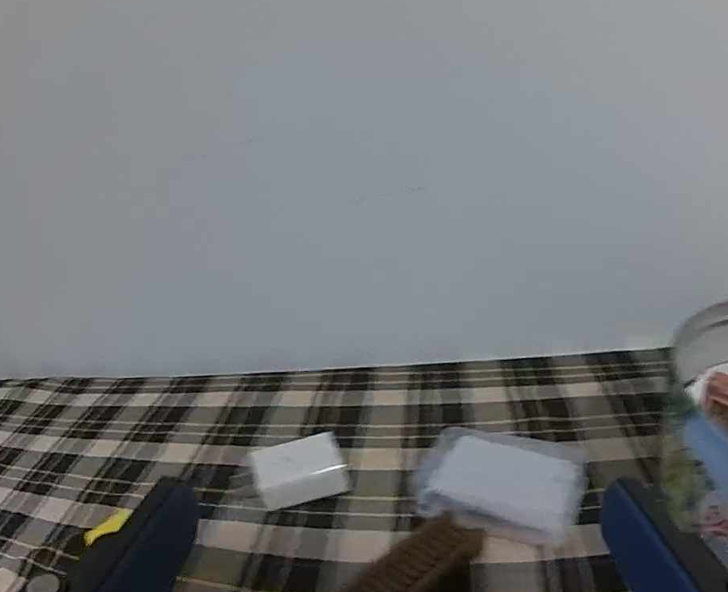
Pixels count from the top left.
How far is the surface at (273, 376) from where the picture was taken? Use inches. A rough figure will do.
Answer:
16 inches from the camera.
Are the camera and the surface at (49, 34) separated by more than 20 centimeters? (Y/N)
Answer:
Y
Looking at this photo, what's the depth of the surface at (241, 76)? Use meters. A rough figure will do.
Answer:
Its depth is about 0.34 meters.
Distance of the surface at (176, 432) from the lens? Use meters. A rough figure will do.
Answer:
Roughly 0.33 meters.
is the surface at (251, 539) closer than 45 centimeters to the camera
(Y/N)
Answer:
Y
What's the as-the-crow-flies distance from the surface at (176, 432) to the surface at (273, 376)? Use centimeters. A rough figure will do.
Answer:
Just about 10 centimeters.
